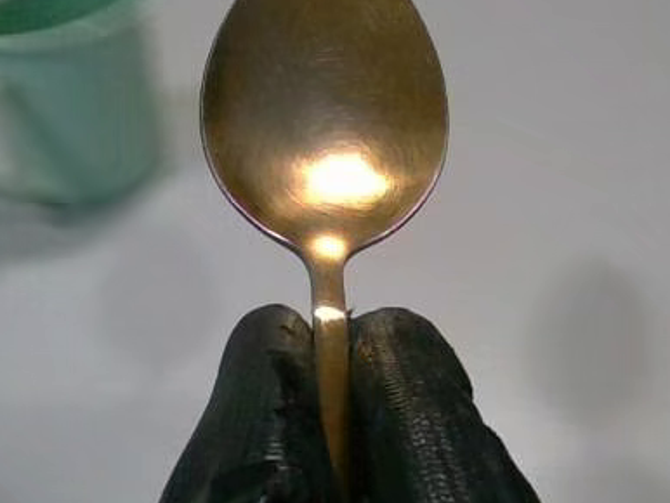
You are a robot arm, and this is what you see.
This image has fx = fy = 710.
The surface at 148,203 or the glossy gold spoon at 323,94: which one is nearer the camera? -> The glossy gold spoon at 323,94
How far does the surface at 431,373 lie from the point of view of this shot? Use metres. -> 0.080 m
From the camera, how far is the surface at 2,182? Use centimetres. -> 27.2 cm
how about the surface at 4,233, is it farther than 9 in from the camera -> Yes
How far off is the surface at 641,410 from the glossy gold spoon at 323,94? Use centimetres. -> 15.4 cm
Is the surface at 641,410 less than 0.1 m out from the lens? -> No
